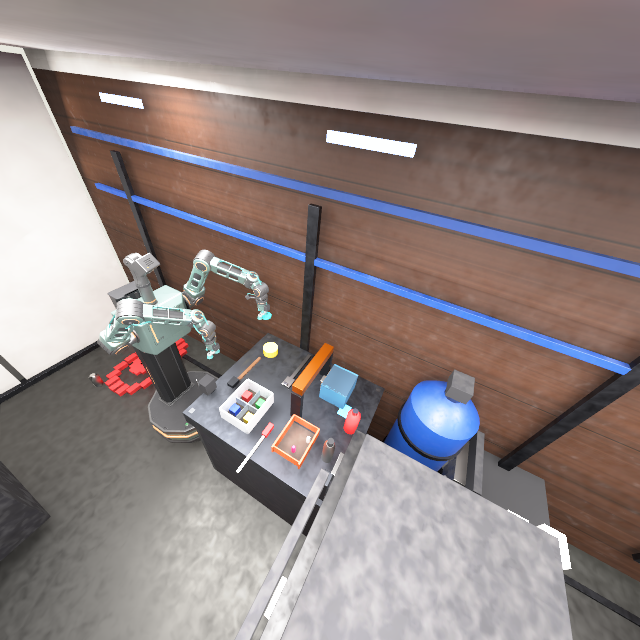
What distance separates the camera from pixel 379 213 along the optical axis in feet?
3.750

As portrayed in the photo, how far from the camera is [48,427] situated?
81.56 inches

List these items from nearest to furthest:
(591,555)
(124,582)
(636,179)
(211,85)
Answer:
(636,179) → (211,85) → (124,582) → (591,555)

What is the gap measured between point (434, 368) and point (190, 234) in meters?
1.838

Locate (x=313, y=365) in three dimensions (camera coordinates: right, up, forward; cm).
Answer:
(-3.5, -24.3, 138.8)

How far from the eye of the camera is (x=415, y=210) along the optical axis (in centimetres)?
101.7

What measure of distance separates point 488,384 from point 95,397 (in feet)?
9.950

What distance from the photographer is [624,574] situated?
1705 mm

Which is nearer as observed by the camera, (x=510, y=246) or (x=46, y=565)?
(x=510, y=246)

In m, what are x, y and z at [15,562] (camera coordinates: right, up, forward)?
(-1.757, -1.399, 1.499)

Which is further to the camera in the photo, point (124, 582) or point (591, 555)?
point (591, 555)

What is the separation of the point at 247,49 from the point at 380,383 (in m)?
1.651

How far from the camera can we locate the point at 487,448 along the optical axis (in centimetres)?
159.5

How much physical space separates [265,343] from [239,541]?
4.156 ft

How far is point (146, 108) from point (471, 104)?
1.642m

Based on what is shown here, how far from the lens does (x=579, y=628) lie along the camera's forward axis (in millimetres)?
1503

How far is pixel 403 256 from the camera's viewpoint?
1196 mm

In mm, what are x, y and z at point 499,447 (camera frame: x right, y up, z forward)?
(1067, -758, 1544)

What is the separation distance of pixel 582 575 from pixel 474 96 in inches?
109.72

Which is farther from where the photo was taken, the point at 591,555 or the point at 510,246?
the point at 591,555

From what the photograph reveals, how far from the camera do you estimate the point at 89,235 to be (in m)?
2.317

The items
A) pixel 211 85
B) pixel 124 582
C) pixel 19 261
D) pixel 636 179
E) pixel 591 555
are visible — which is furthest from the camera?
pixel 19 261

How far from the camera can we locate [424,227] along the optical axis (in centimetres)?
108.6
